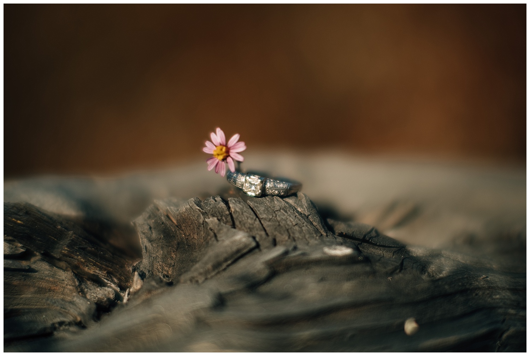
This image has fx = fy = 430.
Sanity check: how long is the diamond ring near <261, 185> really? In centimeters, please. 2.1
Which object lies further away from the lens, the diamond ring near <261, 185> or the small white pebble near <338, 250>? diamond ring
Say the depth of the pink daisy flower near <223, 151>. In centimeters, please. 12.5
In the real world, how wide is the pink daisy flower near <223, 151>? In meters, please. 0.012
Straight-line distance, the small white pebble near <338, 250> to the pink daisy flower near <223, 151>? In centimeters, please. 4.5
